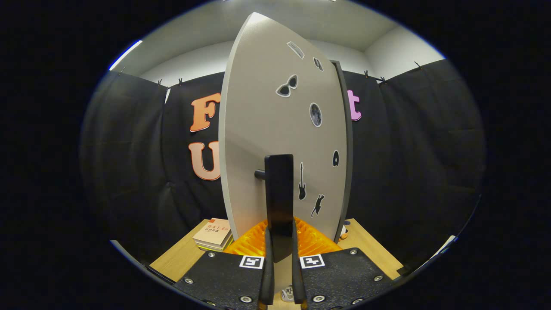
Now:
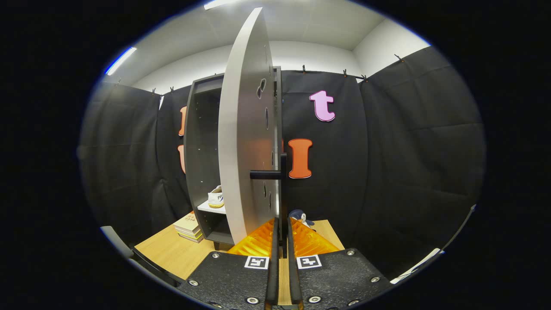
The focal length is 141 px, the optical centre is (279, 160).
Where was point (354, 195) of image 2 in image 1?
[378, 194]
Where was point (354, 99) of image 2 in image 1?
[376, 100]
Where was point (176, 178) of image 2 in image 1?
[185, 181]
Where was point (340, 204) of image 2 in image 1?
[365, 203]
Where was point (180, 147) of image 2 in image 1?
[191, 145]
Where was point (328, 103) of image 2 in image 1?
[355, 103]
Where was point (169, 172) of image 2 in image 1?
[177, 173]
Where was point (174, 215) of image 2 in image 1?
[184, 223]
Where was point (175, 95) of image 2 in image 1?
[184, 88]
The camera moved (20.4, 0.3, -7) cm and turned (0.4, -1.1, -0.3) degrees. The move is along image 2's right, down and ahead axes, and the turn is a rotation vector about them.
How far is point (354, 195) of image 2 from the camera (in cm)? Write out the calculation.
Match in image 1: (378, 194)
Lens distortion: too large to triangulate
Depth ≈ 87.8 cm
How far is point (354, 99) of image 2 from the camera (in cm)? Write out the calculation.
Match in image 1: (376, 100)
Lens distortion: too large to triangulate
Depth ≈ 85.8 cm
